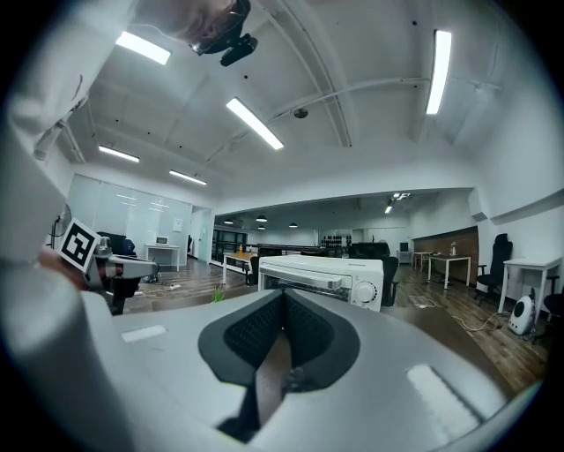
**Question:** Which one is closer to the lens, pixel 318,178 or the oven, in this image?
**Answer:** The oven

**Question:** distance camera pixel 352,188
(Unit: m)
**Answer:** Roughly 2.49 metres

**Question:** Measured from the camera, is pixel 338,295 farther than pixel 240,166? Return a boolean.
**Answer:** False

